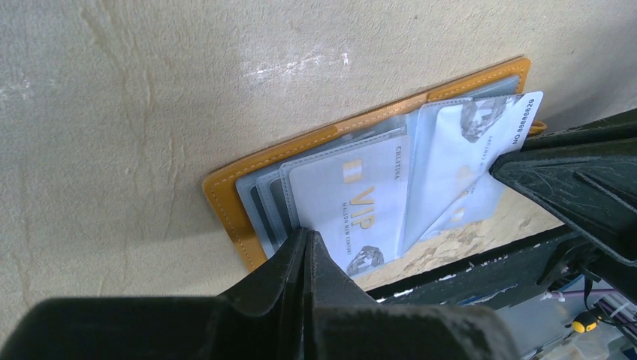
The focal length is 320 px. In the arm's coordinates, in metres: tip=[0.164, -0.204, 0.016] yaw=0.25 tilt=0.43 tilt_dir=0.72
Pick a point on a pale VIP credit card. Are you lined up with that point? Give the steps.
Pale VIP credit card: pixel (350, 185)
Where the gripper would land: (297, 217)
Error right in the picture ≈ 0.023 m
Error up in the picture ≈ 0.020 m
Picture right, in the arm's axes = (cos(yaw), sin(yaw)) = (cos(0.25), sin(0.25)) = (0.969, 0.247)
Picture up, in the arm's axes = (-sin(yaw), cos(yaw)) = (-0.247, 0.969)
Move = error right × picture right + error up × picture up = 0.023 × (0.969, 0.247) + 0.020 × (-0.247, 0.969) = (0.017, 0.025) m
Target = tip + move = (0.164, -0.204) + (0.017, 0.025) = (0.181, -0.179) m
Length of the move = √(0.017² + 0.025²) = 0.030 m
Lined up (within 0.02 m)? 0.030 ≥ 0.02, so no
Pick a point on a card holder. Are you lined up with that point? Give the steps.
Card holder: pixel (219, 190)
Where the gripper would land: (297, 217)
Error right in the picture ≈ -0.032 m
Error up in the picture ≈ 0.029 m
Picture right, in the arm's axes = (cos(yaw), sin(yaw)) = (cos(0.25), sin(0.25)) = (0.969, 0.247)
Picture up, in the arm's axes = (-sin(yaw), cos(yaw)) = (-0.247, 0.969)
Move = error right × picture right + error up × picture up = -0.032 × (0.969, 0.247) + 0.029 × (-0.247, 0.969) = (-0.038, 0.020) m
Target = tip + move = (0.164, -0.204) + (-0.038, 0.020) = (0.126, -0.184) m
Length of the move = √((-0.038)² + 0.020²) = 0.043 m
Lined up (within 0.02 m)? 0.043 ≥ 0.02, so no
